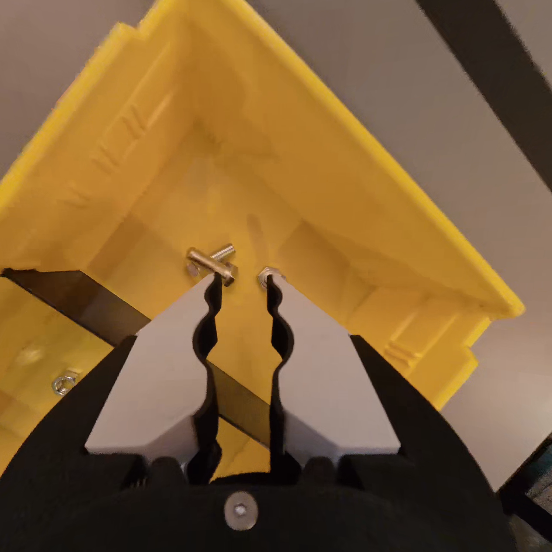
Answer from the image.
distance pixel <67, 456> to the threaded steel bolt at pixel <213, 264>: 0.166m
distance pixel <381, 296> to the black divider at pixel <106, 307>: 0.199m
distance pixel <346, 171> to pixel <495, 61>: 0.205m
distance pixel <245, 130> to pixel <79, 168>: 0.094m
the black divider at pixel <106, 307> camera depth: 0.169m
